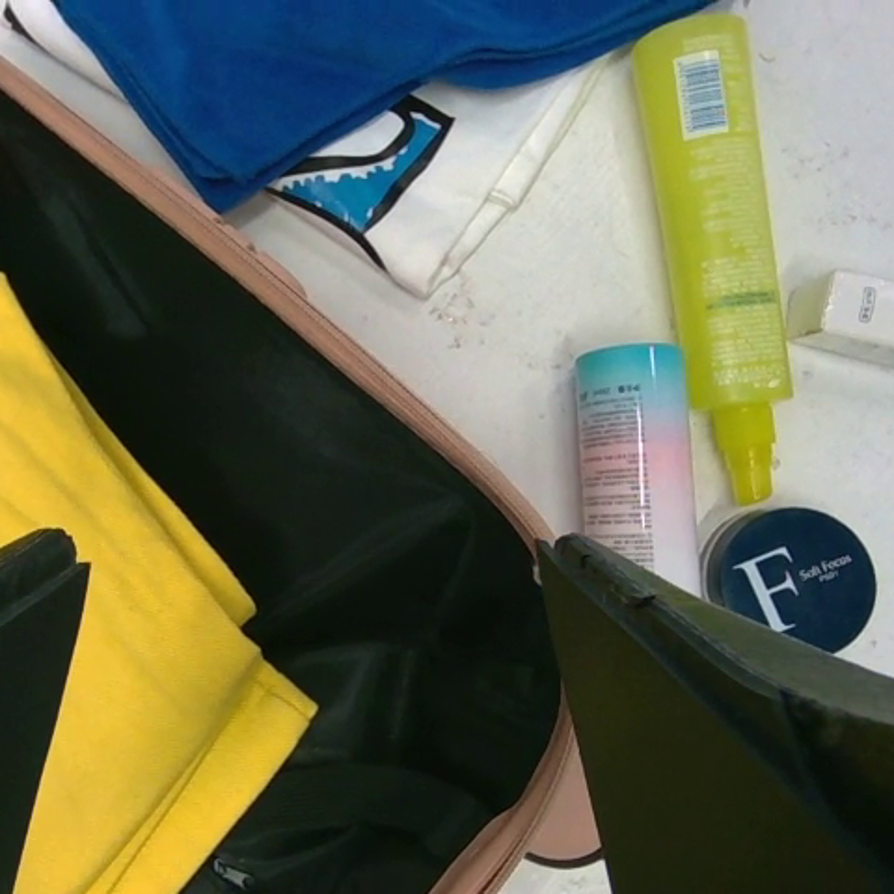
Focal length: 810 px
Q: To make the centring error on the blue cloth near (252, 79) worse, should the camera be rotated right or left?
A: Right
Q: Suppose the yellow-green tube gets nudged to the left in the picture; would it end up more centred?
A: Yes
